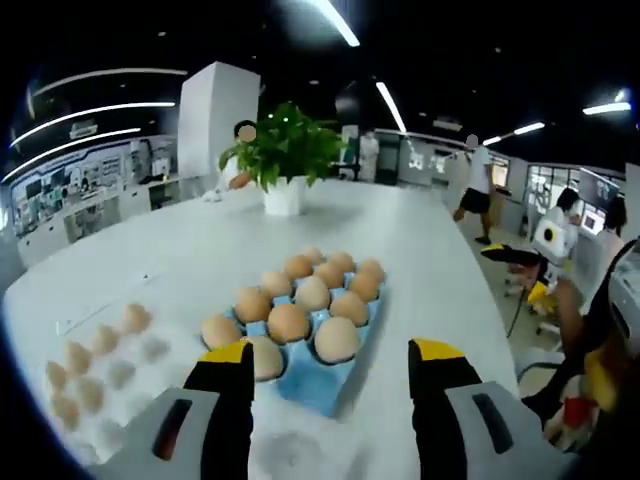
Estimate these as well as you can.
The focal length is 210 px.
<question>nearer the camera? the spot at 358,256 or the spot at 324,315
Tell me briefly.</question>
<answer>The spot at 324,315, by the look of it.</answer>
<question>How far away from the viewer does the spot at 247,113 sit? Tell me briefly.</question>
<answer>Its depth is about 2905 millimetres.</answer>
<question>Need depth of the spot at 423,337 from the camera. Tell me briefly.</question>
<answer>It's roughly 228 millimetres from the lens.</answer>
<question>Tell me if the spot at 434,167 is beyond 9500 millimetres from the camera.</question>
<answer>No.</answer>
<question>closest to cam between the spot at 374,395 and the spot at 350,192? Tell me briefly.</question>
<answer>Pretty sure it's the spot at 374,395.</answer>
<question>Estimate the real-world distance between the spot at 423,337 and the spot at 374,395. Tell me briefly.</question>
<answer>Around 106 millimetres.</answer>
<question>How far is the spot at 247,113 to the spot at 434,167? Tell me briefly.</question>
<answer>5431 millimetres</answer>
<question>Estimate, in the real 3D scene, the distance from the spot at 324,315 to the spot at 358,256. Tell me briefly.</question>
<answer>Roughly 236 millimetres in a straight line.</answer>
